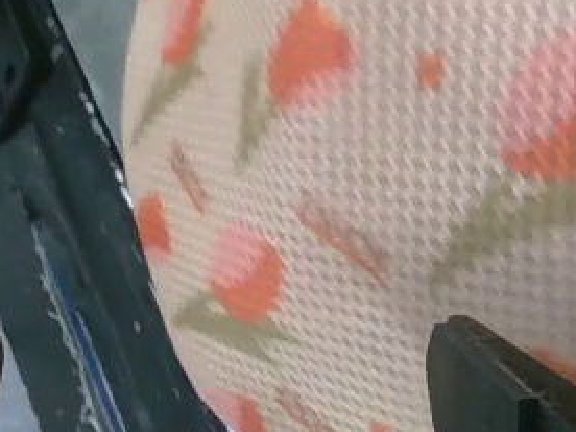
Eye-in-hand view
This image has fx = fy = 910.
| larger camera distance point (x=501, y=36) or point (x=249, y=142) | point (x=249, y=142) |
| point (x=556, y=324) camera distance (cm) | 15.5 |
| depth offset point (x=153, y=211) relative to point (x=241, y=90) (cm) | 3.5 |
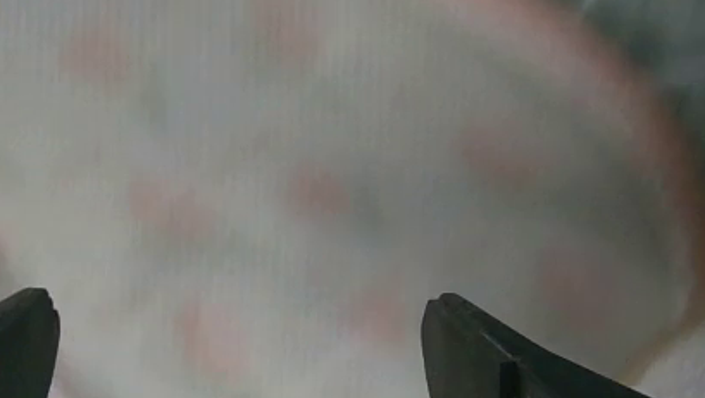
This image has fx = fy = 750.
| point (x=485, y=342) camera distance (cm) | 11.2 |
